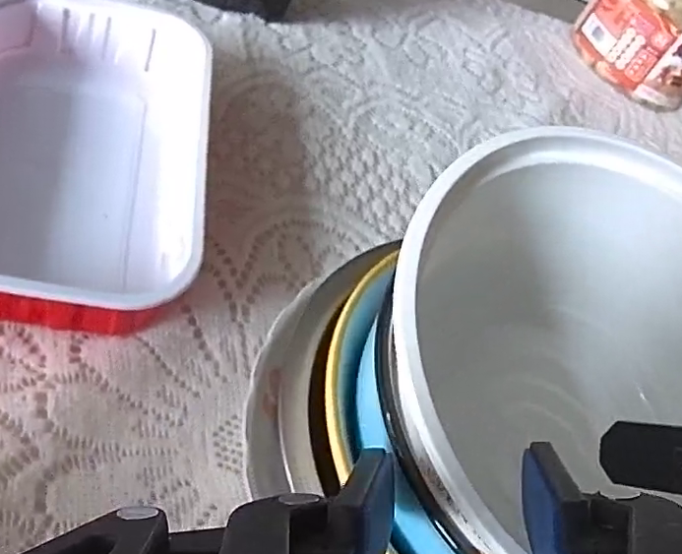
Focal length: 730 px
<question>Camera distance of the surface at (x=571, y=32)? Say it as you would aloud.</question>
<answer>sixty-two centimetres</answer>
<question>Quick one: the surface at (x=450, y=200) or the surface at (x=445, y=476), which is farther out from the camera?</question>
<answer>the surface at (x=450, y=200)</answer>
<question>Of the surface at (x=556, y=246) and the surface at (x=8, y=92), which has the smaller depth?</question>
<answer>the surface at (x=556, y=246)</answer>
<question>Depth to the surface at (x=425, y=137), please. Say it as you would aloud.</question>
<answer>forty-two centimetres</answer>
<question>How far is the surface at (x=571, y=32) from the surface at (x=8, y=92)? Say it as you would aloud.</question>
<answer>fifty centimetres</answer>
